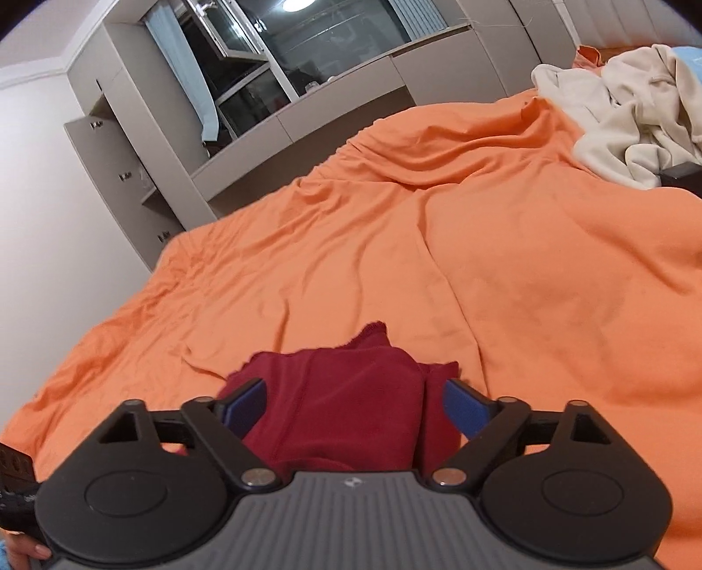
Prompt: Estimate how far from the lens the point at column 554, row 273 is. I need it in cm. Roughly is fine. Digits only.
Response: 22

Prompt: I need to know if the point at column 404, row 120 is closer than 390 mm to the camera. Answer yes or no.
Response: no

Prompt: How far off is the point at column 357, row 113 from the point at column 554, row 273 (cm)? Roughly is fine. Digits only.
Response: 162

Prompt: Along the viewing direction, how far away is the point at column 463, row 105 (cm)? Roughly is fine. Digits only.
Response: 58

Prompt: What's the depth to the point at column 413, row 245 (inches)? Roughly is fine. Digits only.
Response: 16

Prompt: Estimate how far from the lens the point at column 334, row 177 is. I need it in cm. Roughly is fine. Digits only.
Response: 77

